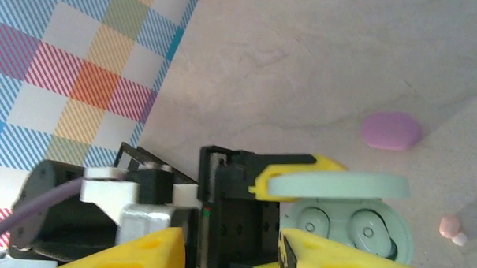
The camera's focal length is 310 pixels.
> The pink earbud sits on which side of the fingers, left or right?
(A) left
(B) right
B
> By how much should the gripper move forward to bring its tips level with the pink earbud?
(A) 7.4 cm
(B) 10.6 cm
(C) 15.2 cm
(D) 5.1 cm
C
